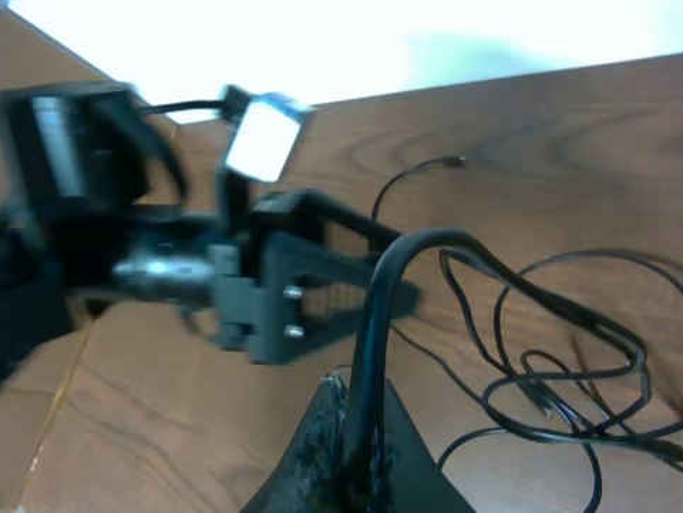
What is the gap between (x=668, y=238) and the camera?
40.6cm

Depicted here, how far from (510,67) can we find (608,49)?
4.17 inches

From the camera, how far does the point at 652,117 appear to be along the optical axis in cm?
44.9

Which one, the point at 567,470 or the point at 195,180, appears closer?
the point at 567,470

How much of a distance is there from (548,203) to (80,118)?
0.429 meters

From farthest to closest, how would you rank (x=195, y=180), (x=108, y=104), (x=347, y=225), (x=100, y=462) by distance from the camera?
(x=195, y=180) > (x=100, y=462) > (x=347, y=225) > (x=108, y=104)

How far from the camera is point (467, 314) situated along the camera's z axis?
0.488m

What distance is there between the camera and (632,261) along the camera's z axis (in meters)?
0.416

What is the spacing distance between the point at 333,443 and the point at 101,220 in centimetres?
23.3

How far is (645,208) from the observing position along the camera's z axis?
1.393 feet

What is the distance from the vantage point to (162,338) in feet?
2.558

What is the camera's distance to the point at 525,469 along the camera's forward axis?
407 millimetres

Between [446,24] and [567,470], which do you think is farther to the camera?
[446,24]

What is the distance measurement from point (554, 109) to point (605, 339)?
263mm

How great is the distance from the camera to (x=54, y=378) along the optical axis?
0.897 metres

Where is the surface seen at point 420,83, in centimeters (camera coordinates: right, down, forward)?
(10.9, -23.7, 63.0)

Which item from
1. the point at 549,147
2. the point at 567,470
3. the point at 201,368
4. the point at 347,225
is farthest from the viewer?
the point at 201,368

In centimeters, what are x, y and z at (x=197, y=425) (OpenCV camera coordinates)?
(-20.6, 24.1, 66.2)

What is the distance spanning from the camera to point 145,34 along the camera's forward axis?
2.382ft

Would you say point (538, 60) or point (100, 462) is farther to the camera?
point (100, 462)

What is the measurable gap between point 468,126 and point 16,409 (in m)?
0.924

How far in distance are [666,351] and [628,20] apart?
31.3 cm

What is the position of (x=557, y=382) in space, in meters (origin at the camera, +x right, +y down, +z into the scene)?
(0.196, 0.115, 0.416)
